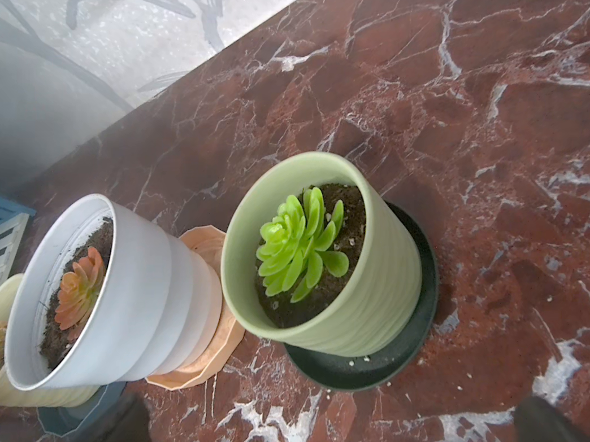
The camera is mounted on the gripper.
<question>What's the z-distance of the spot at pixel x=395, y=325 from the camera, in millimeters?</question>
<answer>It's 235 millimeters away.</answer>
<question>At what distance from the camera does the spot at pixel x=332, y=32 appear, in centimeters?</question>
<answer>I'd say 41.3 centimeters.</answer>
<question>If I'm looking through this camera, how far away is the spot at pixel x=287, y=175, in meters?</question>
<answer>I'd estimate 0.241 meters.</answer>
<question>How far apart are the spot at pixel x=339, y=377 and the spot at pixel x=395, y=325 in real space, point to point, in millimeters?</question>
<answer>Around 57 millimeters, point to point.</answer>
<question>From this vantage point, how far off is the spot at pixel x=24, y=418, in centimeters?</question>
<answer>Roughly 48.3 centimeters from the viewpoint.</answer>
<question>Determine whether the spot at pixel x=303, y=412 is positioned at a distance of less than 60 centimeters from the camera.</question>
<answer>yes</answer>
